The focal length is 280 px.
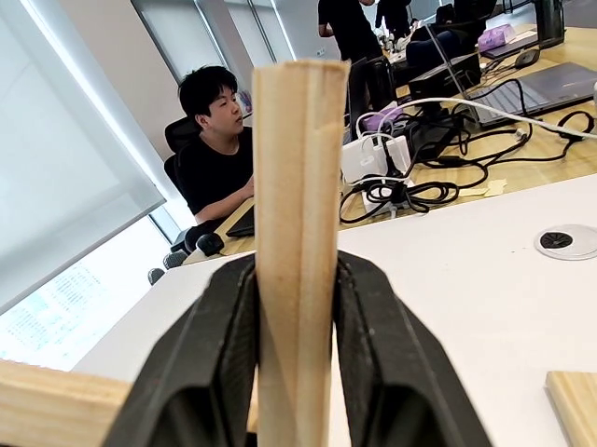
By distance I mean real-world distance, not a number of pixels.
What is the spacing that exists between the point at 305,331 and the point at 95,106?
200.9 cm

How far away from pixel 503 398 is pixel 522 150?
45.5 cm

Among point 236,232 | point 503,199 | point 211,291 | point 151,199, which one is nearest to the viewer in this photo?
point 211,291

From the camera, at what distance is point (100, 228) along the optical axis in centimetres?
151.1

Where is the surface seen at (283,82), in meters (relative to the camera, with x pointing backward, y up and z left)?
(-0.069, 0.039, 0.004)

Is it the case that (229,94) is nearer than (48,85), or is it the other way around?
(229,94)

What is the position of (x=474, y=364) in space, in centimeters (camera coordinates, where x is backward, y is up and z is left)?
(-22.9, -10.0, -14.2)

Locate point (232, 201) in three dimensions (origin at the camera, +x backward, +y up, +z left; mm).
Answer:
(-1049, 143, 242)

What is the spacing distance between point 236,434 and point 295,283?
0.037 metres

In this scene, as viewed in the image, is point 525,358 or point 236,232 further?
point 236,232

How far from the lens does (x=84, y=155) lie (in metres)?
1.511

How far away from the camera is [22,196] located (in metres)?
1.259

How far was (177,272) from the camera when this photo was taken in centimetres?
68.3

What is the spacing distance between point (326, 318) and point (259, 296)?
0.065 ft

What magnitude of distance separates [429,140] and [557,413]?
1.962 ft

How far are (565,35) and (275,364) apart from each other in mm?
1617

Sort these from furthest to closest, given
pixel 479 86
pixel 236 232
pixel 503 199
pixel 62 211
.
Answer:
pixel 62 211 → pixel 479 86 → pixel 236 232 → pixel 503 199

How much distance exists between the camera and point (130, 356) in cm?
46.1

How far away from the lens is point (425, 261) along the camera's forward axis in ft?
1.150

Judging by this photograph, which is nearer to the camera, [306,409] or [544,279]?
[306,409]

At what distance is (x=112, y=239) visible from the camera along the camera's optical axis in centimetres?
165.4

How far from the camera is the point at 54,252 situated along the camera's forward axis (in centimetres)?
132.2

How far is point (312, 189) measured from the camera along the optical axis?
73 millimetres
